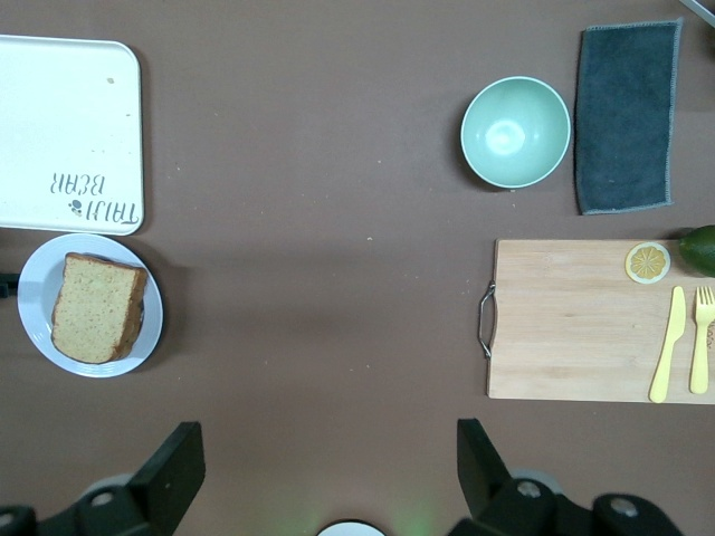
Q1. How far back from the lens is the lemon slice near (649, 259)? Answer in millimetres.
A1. Approximately 582 mm.

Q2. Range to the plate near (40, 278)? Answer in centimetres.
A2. Approximately 64.7 cm.

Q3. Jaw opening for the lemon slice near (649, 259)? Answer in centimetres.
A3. Approximately 5.7 cm.

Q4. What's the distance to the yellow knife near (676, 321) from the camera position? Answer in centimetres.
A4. Approximately 59.6 cm.

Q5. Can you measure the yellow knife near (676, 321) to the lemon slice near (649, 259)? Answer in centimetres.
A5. Approximately 9.8 cm.

